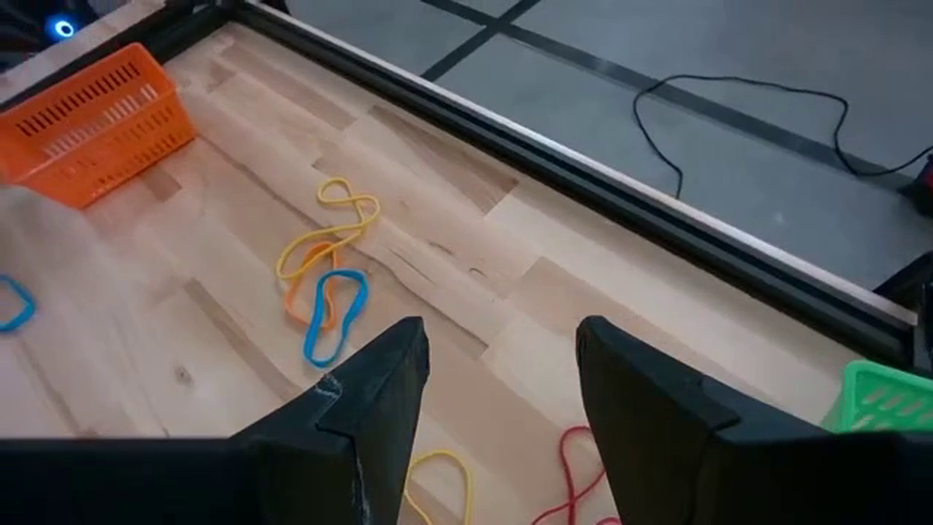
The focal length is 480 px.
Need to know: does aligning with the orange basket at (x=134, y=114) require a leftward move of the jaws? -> yes
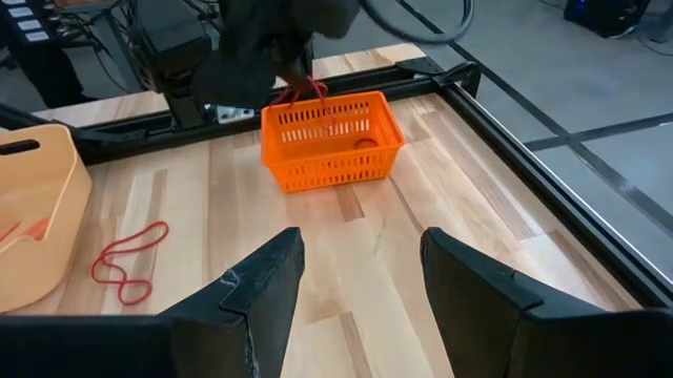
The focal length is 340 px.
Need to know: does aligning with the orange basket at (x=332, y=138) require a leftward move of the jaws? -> yes
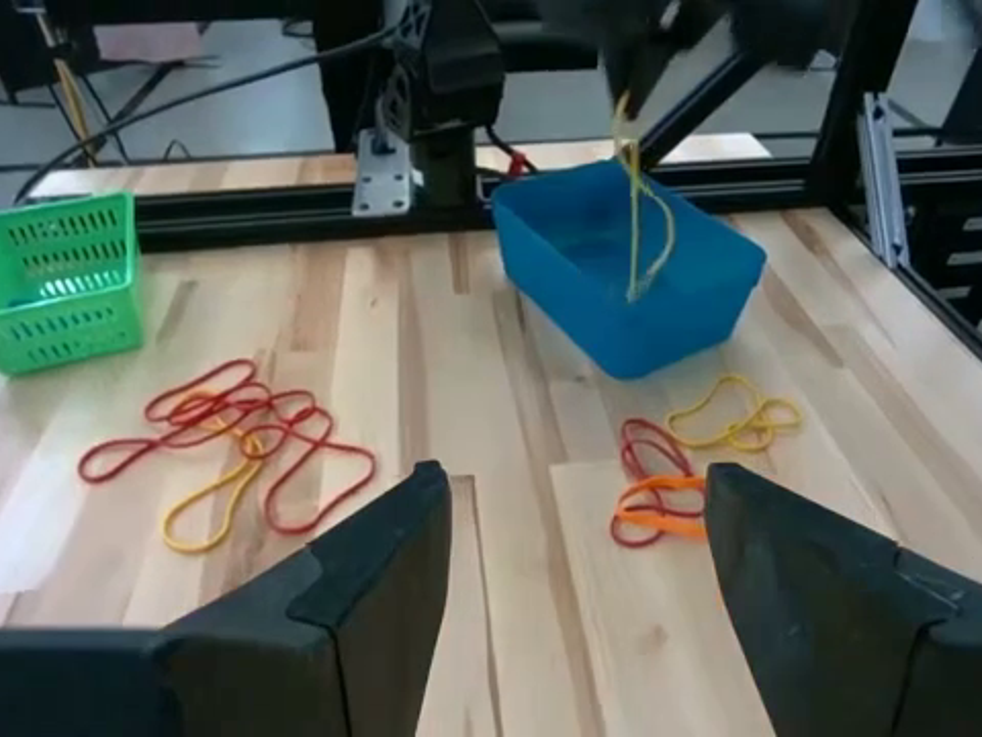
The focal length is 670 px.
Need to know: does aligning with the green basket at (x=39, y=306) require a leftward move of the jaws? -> yes
